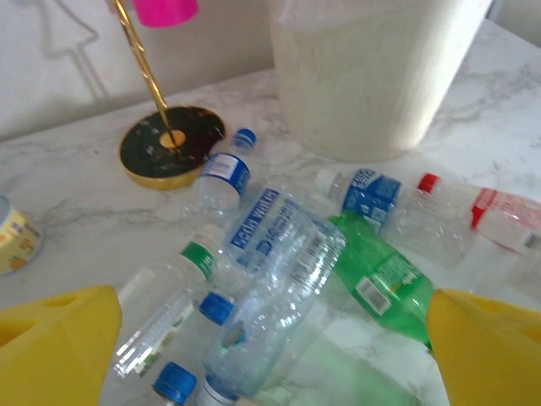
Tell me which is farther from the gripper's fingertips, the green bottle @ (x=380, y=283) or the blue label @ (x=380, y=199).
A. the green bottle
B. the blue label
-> B. the blue label
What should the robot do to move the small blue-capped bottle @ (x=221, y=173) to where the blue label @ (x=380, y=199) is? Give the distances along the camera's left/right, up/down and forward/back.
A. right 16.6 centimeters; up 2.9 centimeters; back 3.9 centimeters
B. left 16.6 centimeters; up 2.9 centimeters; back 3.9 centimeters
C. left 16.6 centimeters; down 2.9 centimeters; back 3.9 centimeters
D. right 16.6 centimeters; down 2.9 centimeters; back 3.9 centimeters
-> D. right 16.6 centimeters; down 2.9 centimeters; back 3.9 centimeters
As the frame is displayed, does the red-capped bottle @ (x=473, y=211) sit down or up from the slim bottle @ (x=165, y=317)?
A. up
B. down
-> A. up
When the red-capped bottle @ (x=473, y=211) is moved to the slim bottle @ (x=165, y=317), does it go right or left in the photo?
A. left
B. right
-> A. left
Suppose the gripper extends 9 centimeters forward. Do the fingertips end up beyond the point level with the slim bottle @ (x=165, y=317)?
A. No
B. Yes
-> A. No
